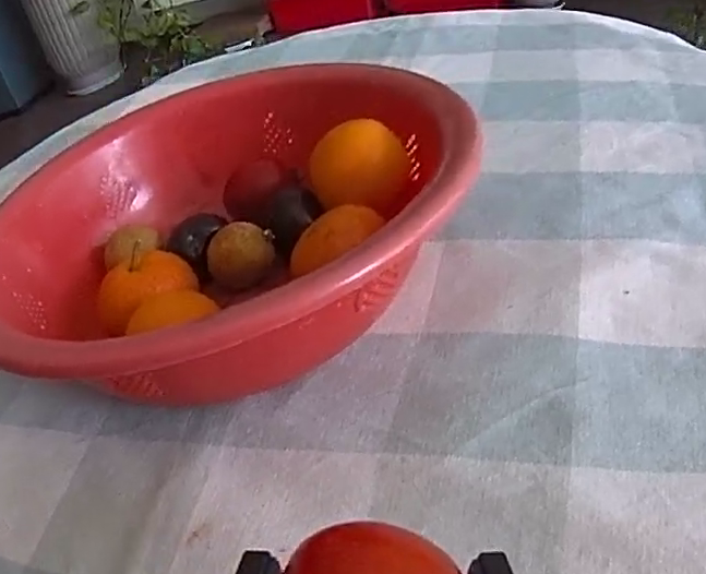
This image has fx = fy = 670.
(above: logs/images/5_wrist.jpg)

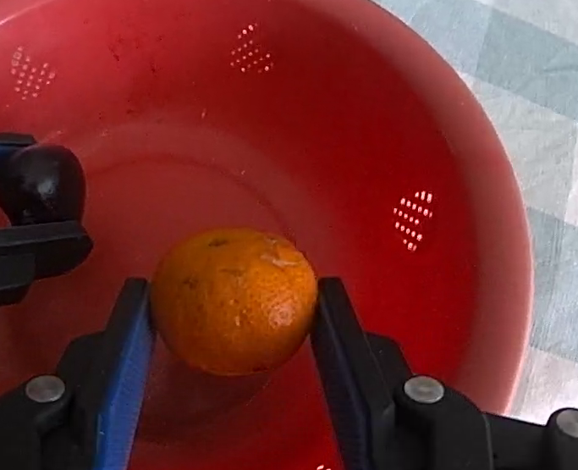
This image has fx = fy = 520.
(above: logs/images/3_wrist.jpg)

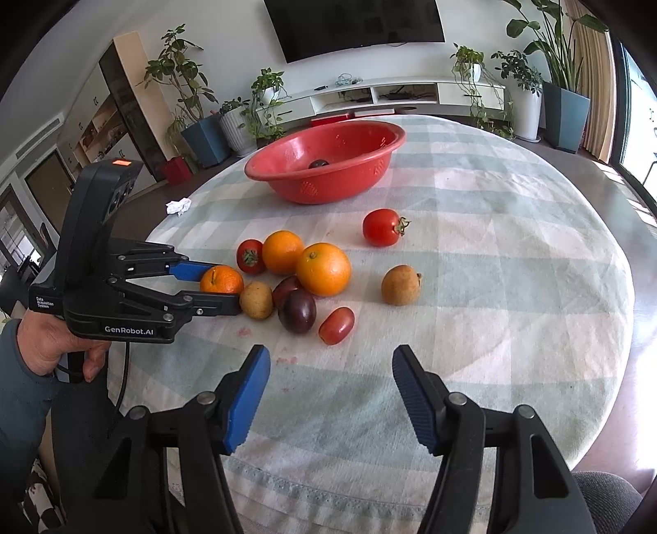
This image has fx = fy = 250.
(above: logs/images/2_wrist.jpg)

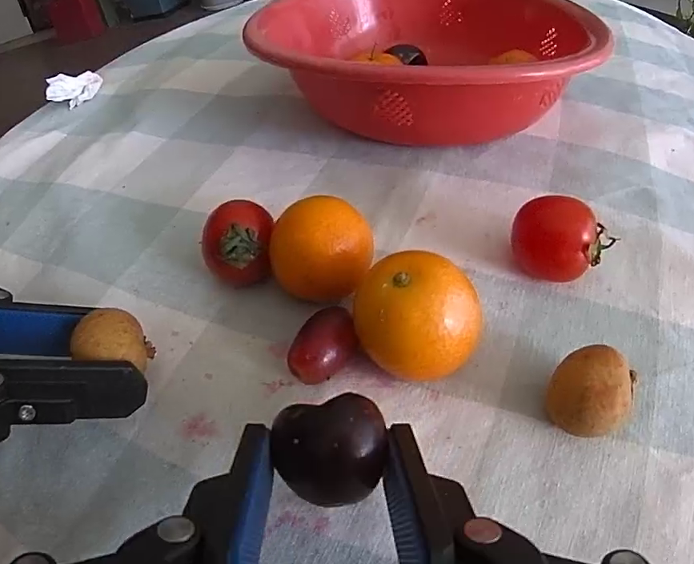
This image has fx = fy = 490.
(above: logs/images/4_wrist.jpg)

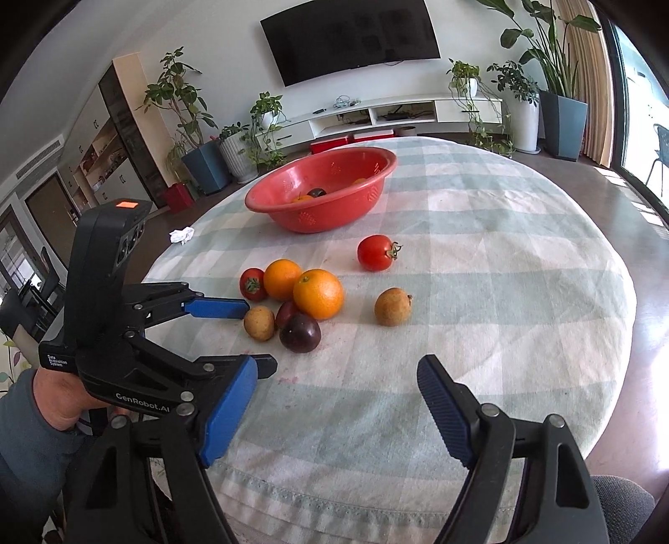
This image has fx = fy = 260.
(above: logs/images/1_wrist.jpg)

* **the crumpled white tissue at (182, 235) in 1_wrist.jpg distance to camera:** 400 mm
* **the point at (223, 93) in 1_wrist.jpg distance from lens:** 1768 mm
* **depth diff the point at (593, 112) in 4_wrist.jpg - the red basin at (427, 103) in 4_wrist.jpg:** 60 mm
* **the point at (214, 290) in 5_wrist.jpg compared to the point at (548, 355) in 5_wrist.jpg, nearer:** The point at (548, 355) in 5_wrist.jpg
